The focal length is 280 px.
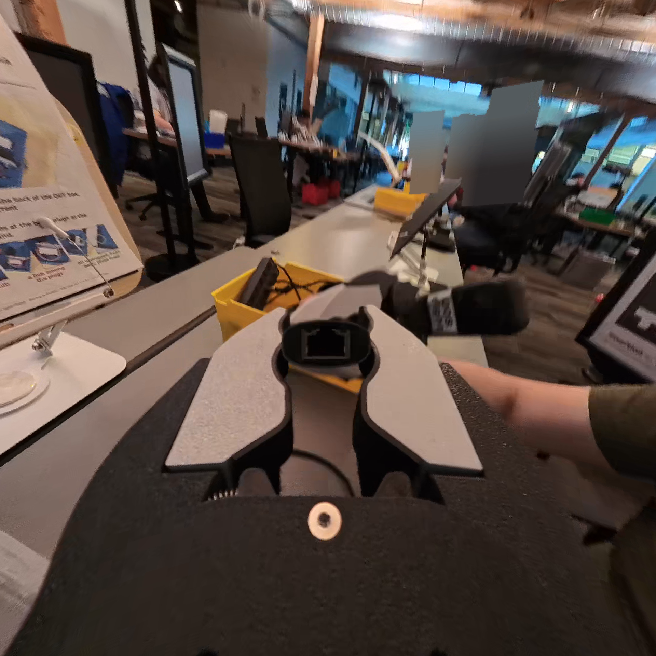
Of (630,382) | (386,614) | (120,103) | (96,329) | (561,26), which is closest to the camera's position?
(386,614)

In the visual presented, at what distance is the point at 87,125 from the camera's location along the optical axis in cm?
67.9

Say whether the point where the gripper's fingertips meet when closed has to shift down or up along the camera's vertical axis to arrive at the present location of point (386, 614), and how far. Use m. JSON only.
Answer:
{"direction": "down", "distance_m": 0.049}

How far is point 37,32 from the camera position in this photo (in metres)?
1.807

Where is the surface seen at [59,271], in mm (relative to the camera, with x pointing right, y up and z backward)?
(-296, 62, -304)

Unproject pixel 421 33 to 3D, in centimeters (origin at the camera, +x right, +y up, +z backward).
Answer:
(156.7, 493.1, -461.6)

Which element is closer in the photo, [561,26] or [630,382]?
[630,382]

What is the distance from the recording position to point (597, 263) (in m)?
3.400

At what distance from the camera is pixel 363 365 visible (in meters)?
0.106

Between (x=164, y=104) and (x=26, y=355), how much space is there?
9.445 ft

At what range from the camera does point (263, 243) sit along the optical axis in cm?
123.3

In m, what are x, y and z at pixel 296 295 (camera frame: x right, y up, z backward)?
(-0.074, 0.076, -0.634)

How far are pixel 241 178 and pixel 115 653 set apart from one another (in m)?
1.475

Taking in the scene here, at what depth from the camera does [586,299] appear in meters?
3.223

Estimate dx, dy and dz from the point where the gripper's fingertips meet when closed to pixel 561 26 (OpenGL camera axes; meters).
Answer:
(3.192, 4.107, -3.616)

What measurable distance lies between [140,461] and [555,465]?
74.7 centimetres

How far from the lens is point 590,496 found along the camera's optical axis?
1.689 feet

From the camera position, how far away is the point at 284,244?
108.0cm

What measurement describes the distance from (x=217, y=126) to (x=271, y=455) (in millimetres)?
2650

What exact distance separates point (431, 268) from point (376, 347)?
1.149 metres

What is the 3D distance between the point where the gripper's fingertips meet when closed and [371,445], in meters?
0.084

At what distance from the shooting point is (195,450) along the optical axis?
0.064 metres

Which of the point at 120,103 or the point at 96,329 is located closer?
the point at 96,329

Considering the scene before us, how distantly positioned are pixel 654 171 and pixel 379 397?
748.7 cm

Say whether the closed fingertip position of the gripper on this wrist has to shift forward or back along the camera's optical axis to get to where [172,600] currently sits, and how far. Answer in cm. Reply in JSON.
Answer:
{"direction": "back", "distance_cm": 10.4}

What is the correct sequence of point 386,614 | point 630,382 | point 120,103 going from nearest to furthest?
point 386,614
point 630,382
point 120,103

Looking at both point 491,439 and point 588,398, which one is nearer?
point 491,439
